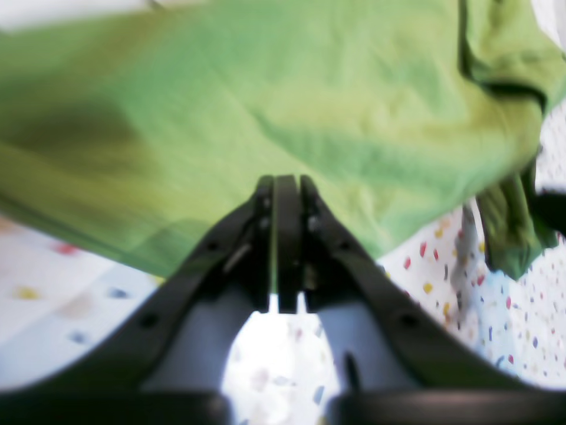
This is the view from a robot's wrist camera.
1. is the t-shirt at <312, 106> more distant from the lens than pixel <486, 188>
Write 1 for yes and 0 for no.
0
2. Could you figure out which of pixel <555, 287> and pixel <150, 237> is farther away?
That would be pixel <555, 287>.
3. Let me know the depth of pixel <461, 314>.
That's 280mm.
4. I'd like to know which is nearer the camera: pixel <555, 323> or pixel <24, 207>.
Pixel <24, 207>, I think.
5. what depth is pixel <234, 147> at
Looks like 168mm.
